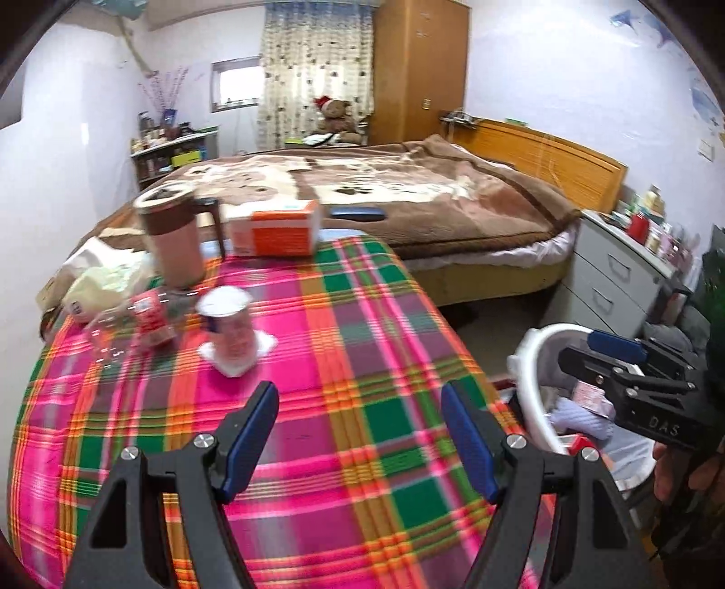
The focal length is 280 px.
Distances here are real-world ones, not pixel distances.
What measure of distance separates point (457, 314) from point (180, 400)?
1046 mm

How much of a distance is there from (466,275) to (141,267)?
0.73 metres

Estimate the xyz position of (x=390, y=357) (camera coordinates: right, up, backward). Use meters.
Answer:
(0.030, -0.042, -0.258)

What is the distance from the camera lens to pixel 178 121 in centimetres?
169.4

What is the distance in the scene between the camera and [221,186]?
0.92 m

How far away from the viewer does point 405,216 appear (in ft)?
2.26

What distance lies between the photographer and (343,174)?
1.10 meters

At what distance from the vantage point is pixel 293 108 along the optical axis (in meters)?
1.98

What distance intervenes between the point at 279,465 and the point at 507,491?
0.551 feet

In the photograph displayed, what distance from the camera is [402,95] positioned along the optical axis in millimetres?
1553

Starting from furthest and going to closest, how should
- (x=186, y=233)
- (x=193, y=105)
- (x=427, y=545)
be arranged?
(x=193, y=105) > (x=186, y=233) > (x=427, y=545)

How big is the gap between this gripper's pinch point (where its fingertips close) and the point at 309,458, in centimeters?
9.7

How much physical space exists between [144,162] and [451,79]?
255.3cm

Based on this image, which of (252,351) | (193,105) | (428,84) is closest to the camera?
(252,351)

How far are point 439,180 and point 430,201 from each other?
0.40m

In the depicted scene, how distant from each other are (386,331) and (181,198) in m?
0.28

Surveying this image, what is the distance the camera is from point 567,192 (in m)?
0.97

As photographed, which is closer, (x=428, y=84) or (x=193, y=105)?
(x=428, y=84)

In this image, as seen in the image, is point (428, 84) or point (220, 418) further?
point (428, 84)

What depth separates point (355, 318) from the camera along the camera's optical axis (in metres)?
0.30

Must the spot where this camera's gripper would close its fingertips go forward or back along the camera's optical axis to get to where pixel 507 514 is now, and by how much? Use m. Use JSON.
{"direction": "back", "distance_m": 0.085}

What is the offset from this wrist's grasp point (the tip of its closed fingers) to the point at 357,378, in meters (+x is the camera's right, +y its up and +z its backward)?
(-0.001, -0.024, -0.109)

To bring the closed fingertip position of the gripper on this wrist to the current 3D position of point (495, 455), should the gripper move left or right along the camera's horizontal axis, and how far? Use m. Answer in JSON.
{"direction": "right", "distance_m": 0.041}

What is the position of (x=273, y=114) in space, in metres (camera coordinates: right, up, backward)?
(-0.763, 1.757, -1.946)

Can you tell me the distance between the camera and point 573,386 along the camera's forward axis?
1.092ft

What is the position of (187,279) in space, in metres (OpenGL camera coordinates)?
(-0.234, 0.044, -0.330)

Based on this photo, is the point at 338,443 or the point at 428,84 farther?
the point at 428,84
